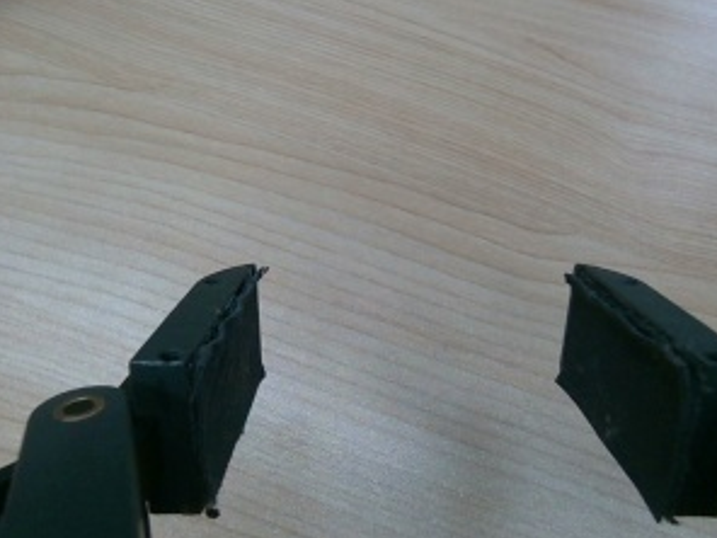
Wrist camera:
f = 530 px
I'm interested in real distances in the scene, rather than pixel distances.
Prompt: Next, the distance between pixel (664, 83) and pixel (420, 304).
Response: It comes to 14.6 cm.

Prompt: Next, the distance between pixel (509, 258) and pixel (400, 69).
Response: It comes to 9.3 cm.

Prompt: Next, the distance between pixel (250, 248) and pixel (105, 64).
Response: It comes to 10.6 cm.

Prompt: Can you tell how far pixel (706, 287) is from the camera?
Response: Pixel (706, 287) sits about 16.0 cm away.

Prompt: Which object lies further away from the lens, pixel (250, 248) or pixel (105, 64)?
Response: Pixel (105, 64) is further.

